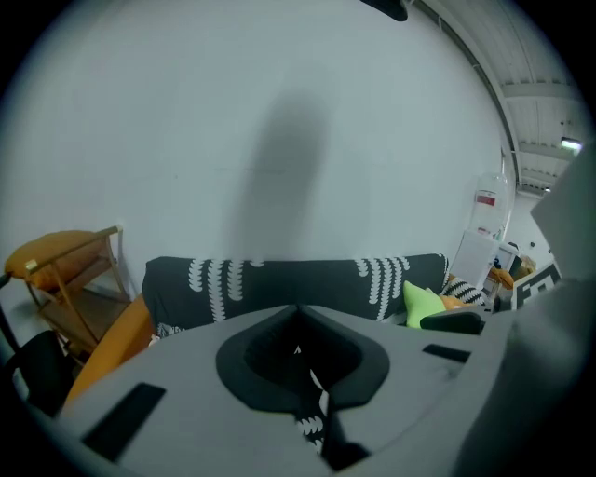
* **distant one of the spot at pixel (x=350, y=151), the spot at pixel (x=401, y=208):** the spot at pixel (x=401, y=208)
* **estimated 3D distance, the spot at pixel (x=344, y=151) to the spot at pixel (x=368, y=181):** 5.4 inches
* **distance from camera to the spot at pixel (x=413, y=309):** 18.1 inches
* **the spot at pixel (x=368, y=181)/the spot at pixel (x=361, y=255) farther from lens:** the spot at pixel (x=361, y=255)
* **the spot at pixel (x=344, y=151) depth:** 16.0 inches
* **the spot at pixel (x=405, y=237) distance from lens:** 22.6 inches
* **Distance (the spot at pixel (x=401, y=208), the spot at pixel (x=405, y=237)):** 6.0 inches
